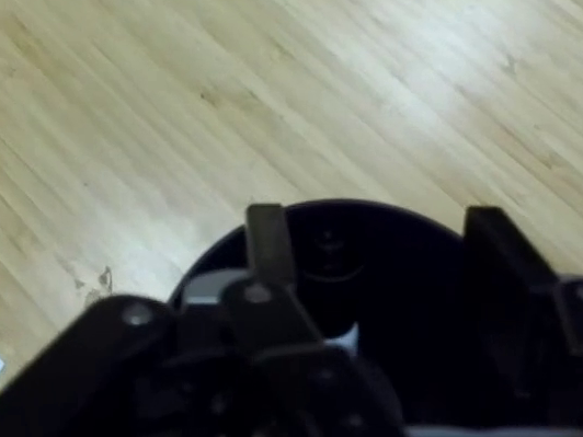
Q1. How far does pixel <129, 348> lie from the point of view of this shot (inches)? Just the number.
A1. 4.3

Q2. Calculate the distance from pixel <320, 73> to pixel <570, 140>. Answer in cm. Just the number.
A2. 10.3

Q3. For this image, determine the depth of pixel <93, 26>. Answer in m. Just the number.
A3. 0.331

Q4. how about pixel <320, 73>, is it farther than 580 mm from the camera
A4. No

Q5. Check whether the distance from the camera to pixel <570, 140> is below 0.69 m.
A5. Yes

